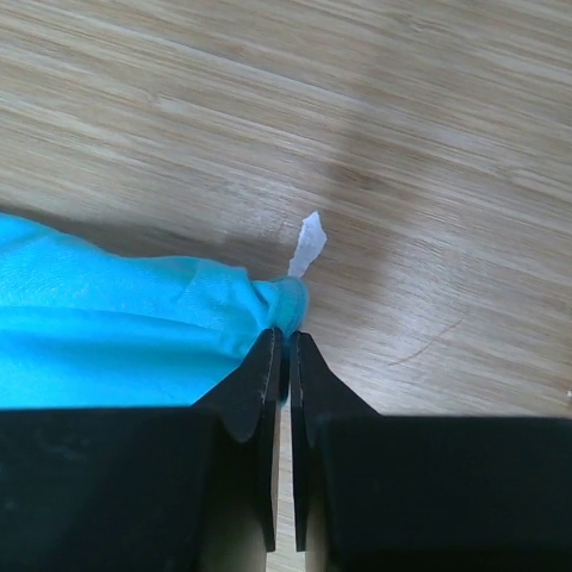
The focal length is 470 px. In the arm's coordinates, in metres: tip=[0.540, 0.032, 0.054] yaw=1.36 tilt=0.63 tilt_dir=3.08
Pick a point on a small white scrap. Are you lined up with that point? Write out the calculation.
Small white scrap: pixel (312, 238)
Spot straight below the gripper: (291, 326)
Gap right in the image ≈ 0.005 m
Gap up in the image ≈ 0.028 m
Image right, in the arm's axes = (cos(yaw), sin(yaw)) = (cos(1.36), sin(1.36)) = (0.209, 0.978)
Image up, in the arm's axes = (-sin(yaw), cos(yaw)) = (-0.978, 0.209)
Move = gap right × image right + gap up × image up = 0.005 × (0.209, 0.978) + 0.028 × (-0.978, 0.209) = (-0.026, 0.011) m
Target = tip + move = (0.540, 0.032) + (-0.026, 0.011) = (0.514, 0.043) m
Length of the move = √((-0.026)² + 0.011²) = 0.028 m
Lined up (within 0.02 m)? 0.028 ≥ 0.02, so no
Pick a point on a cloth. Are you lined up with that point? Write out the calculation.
Cloth: pixel (32, 316)
Spot straight below the gripper: (291, 326)
Gap right in the image ≈ -0.104 m
Gap up in the image ≈ -0.004 m
Image right, in the arm's axes = (cos(yaw), sin(yaw)) = (cos(1.36), sin(1.36)) = (0.209, 0.978)
Image up, in the arm's axes = (-sin(yaw), cos(yaw)) = (-0.978, 0.209)
Move = gap right × image right + gap up × image up = -0.104 × (0.209, 0.978) + (-0.004) × (-0.978, 0.209) = (-0.018, -0.103) m
Target = tip + move = (0.540, 0.032) + (-0.018, -0.103) = (0.522, -0.071) m
Length of the move = √((-0.018)² + (-0.103)²) = 0.105 m
Lined up (within 0.02 m)? 0.105 ≥ 0.02, so no
